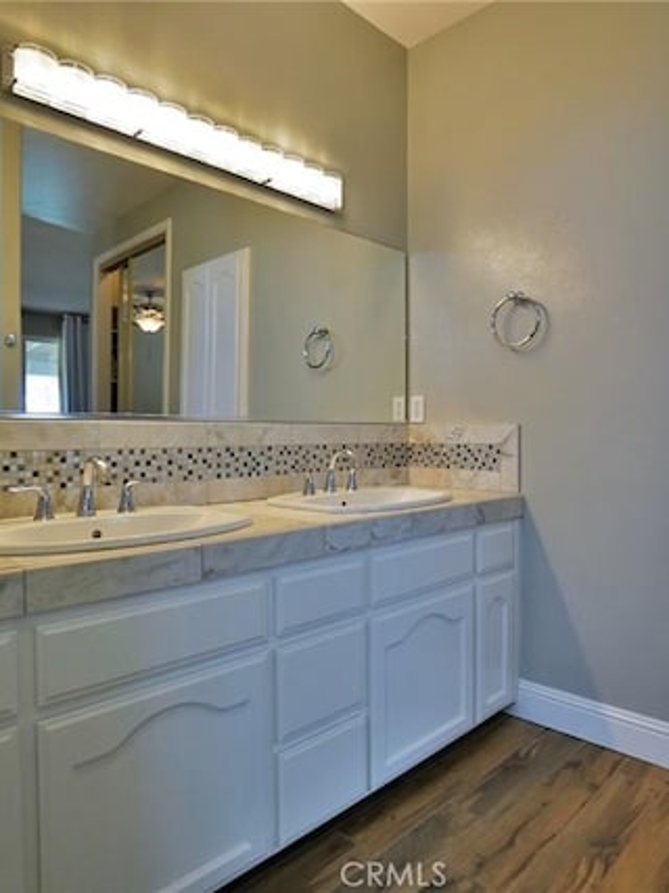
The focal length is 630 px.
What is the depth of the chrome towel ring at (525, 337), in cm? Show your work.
Edge pixels: (518, 290), (518, 353)
Actual size: about 22.0 cm
Size in the image = 353 - 290 = 63 px
Depth = focal length * actual size / size in the image = 630 * 22.0 / 63 = 220.0 cm
